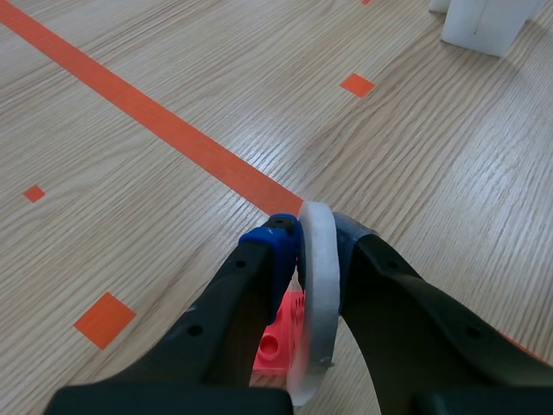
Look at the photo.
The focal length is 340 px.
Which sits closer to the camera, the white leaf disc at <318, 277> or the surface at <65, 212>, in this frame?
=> the white leaf disc at <318, 277>
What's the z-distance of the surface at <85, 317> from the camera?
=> 15.6 cm
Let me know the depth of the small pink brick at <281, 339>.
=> 16.2 cm
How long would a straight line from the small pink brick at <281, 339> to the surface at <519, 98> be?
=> 23.7 cm
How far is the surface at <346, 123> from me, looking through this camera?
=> 22.4 cm
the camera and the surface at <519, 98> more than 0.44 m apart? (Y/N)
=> N
